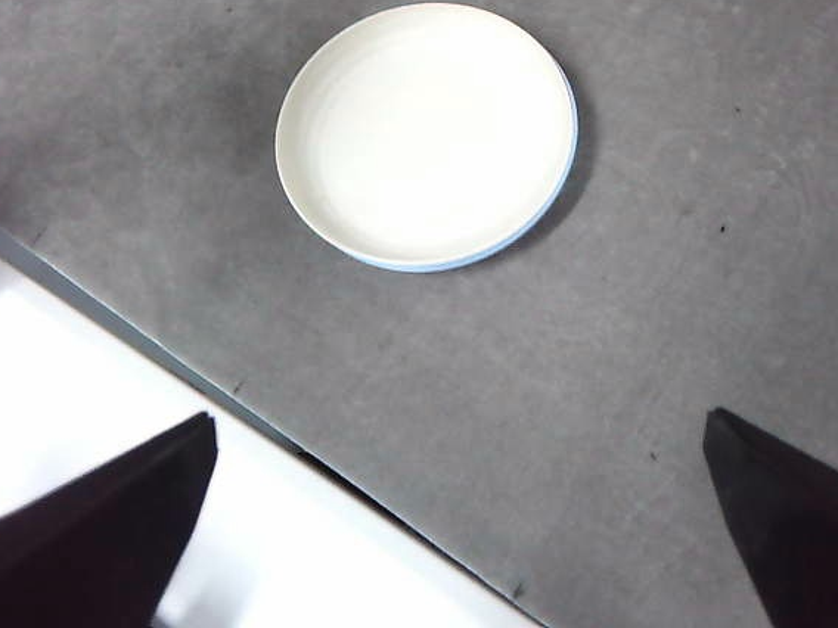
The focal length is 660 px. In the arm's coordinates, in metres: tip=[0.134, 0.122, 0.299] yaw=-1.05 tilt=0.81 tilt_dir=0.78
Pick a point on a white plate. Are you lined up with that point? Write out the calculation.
White plate: at (427, 130)
Going straight down, the gripper lands at: (583, 515)
Offset right in the picture: about -0.093 m
Offset up in the picture: about 0.256 m
Picture right, in the arm's axes = (cos(yaw), sin(yaw)) = (cos(-1.05), sin(-1.05)) = (0.498, -0.867)
Picture up, in the arm's axes = (-sin(yaw), cos(yaw)) = (0.867, 0.498)
Move = offset right * picture right + offset up * picture up = -0.093 * (0.498, -0.867) + 0.256 * (0.867, 0.498) = (0.176, 0.208) m
Goal = tip + move = (0.134, 0.122) + (0.176, 0.208) = (0.310, 0.330) m
Length of the move = sqrt(0.176^2 + 0.208^2) = 0.272 m
Lined up (within 0.02 m)? 0.272 >= 0.02, so no
